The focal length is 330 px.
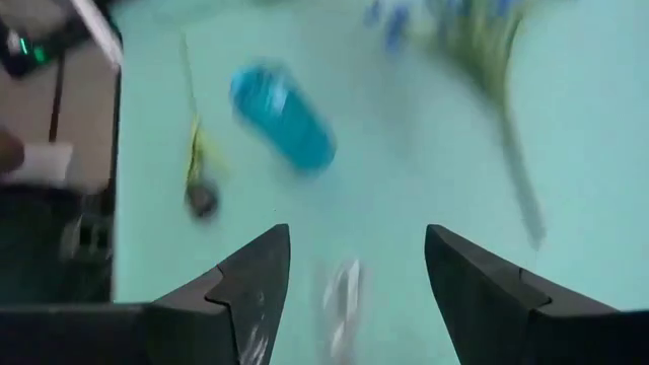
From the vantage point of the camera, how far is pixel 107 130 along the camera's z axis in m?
0.527

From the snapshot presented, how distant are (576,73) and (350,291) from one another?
29.0 cm

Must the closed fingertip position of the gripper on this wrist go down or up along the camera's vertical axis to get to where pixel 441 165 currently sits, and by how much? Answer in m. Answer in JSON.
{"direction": "up", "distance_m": 0.036}

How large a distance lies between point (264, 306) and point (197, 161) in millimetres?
378

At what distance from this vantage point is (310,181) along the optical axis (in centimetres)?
35.8

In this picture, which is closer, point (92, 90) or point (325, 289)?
point (325, 289)

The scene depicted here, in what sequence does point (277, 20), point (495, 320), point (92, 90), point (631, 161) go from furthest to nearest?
1. point (92, 90)
2. point (277, 20)
3. point (631, 161)
4. point (495, 320)

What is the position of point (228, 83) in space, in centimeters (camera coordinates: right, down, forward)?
(-13.8, -13.7, 44.9)

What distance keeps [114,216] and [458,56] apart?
1.571 feet

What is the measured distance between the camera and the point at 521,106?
1.005 ft

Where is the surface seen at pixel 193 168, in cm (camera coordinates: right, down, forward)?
(-17.4, -1.9, 41.9)

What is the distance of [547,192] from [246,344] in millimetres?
290

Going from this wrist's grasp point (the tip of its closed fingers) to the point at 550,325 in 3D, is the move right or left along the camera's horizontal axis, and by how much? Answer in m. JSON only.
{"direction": "right", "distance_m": 0.026}

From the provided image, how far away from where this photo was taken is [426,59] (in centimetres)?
35.9

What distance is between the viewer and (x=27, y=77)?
68.4cm

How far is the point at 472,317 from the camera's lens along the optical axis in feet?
0.253

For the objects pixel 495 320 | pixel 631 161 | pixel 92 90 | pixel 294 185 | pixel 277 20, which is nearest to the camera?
pixel 495 320

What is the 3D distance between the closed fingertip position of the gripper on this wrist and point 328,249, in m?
0.223

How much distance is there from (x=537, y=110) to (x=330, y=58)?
0.236 meters

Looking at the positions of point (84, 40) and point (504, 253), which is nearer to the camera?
point (504, 253)

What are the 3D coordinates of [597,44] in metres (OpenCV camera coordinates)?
(0.248, -0.129, 0.300)

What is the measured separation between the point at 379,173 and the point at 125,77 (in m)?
0.477

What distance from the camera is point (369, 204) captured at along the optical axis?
1.074ft

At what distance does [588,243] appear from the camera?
25.3cm

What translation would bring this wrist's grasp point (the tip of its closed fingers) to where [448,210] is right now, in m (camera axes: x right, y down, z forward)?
(0.098, 0.006, 0.190)

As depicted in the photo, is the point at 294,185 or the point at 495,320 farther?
the point at 294,185

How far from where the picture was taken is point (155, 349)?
0.037m
